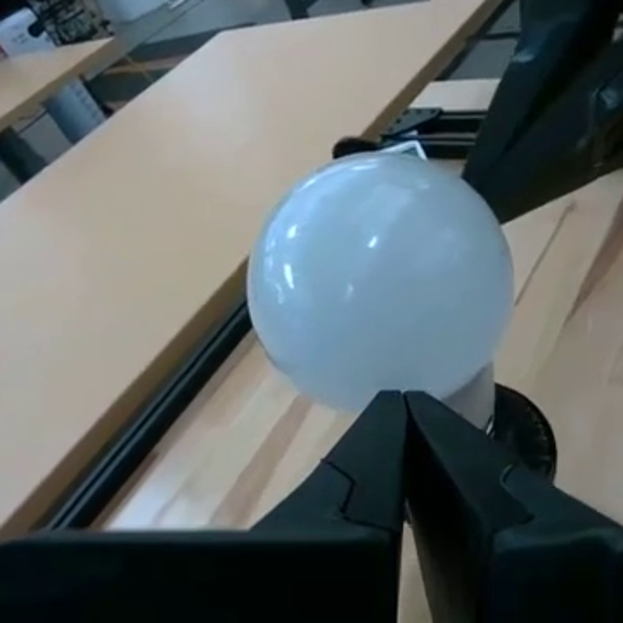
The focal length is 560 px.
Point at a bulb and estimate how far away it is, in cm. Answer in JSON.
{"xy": [379, 265], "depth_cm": 11.7}
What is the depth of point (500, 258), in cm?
12.5
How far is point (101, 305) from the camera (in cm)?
70.8
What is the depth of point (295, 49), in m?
1.154
